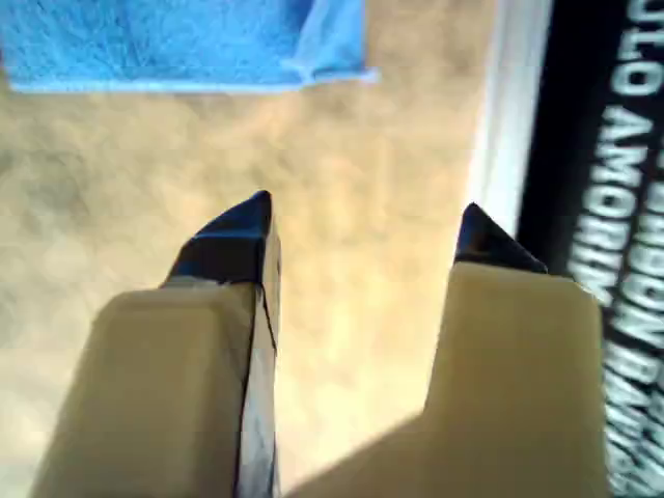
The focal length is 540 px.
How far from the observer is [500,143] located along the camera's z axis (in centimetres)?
39.4

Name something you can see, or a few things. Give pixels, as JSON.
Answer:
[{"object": "cloth", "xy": [156, 42]}]

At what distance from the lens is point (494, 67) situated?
37.7cm

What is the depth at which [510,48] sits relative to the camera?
0.37 meters
